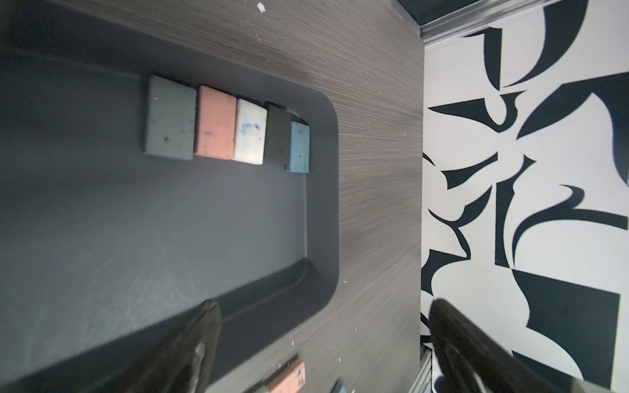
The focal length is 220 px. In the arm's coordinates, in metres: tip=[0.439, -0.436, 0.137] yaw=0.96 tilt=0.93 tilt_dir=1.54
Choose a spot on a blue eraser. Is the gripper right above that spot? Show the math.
Blue eraser: at (300, 130)
Spot straight below the gripper: (214, 258)
Gap right in the picture: about 0.075 m
Gap up in the picture: about 0.102 m
Picture right, in the arm's axes = (cos(yaw), sin(yaw)) = (cos(0.96), sin(0.96)) = (0.574, 0.819)
Picture up, in the arm's axes = (-sin(yaw), cos(yaw)) = (-0.819, 0.574)
Move = gap right * picture right + gap up * picture up = 0.075 * (0.574, 0.819) + 0.102 * (-0.819, 0.574) = (-0.040, 0.120) m
Target = tip + move = (0.439, -0.436) + (-0.040, 0.120) = (0.399, -0.316) m
Distance to move = sqrt((-0.040)^2 + 0.120^2) = 0.126 m
Lined up (within 0.02 m)? 0.126 >= 0.02, so no
